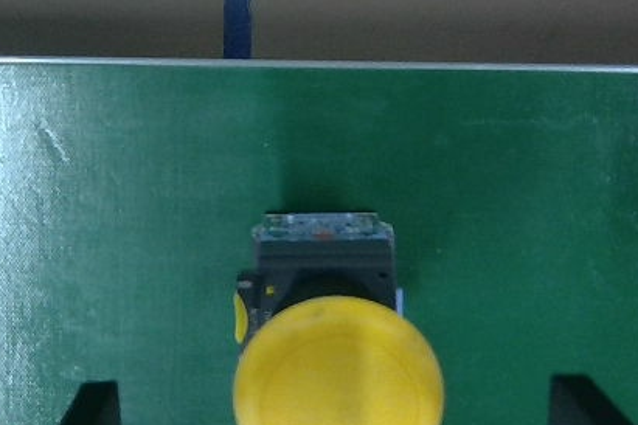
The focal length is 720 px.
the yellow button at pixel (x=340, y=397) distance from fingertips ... 1.5 centimetres
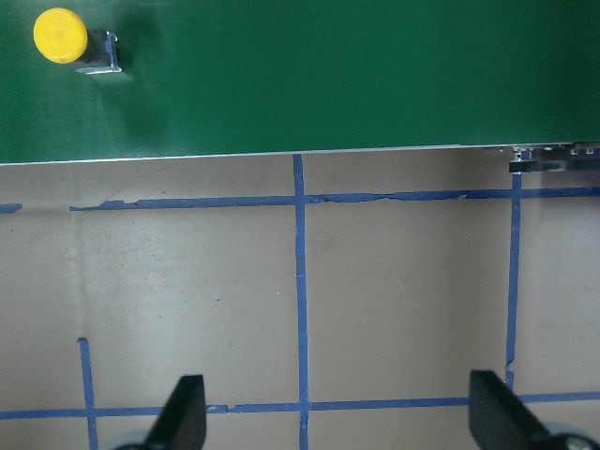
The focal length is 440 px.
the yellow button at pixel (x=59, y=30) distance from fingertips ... 33.3 centimetres
